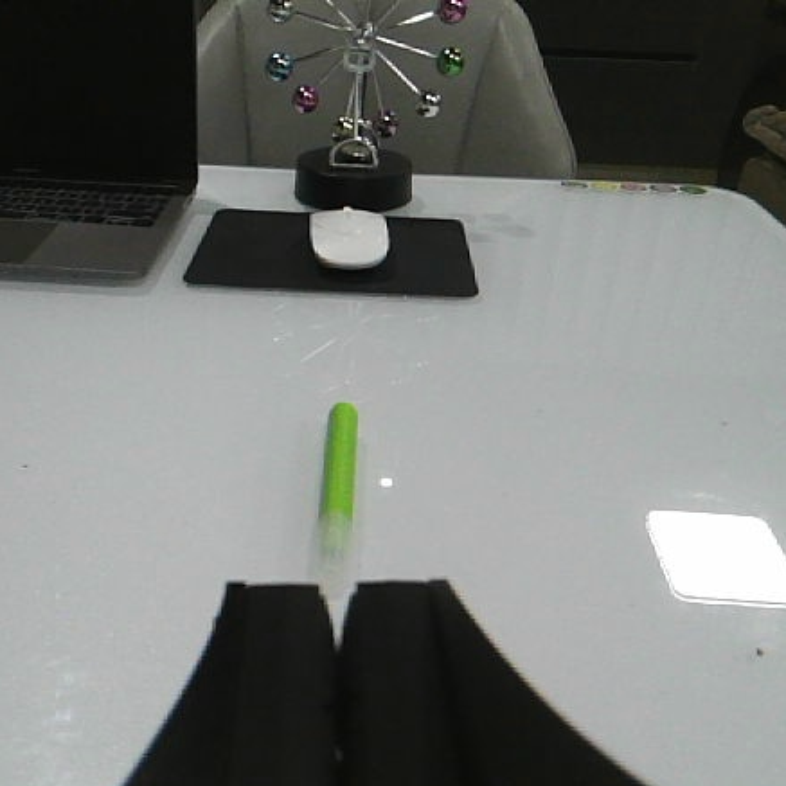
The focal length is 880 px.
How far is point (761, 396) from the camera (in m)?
0.51
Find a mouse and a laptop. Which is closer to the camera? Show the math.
Mouse: pixel (351, 238), depth ~ 64.6 cm
Laptop: pixel (27, 126), depth ~ 77.7 cm
Comparison: 64.6 < 77.7
Answer: mouse
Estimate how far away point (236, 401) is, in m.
0.48
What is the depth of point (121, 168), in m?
0.79
